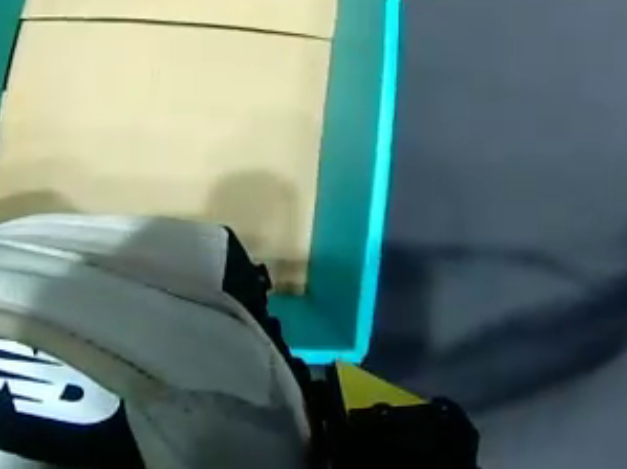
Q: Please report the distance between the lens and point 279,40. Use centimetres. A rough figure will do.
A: 34
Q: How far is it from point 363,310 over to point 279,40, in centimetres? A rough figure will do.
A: 23
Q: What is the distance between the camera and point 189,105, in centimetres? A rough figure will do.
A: 33
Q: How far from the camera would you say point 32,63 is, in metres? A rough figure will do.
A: 0.30
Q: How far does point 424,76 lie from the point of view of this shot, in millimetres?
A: 371
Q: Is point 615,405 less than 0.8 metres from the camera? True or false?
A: true
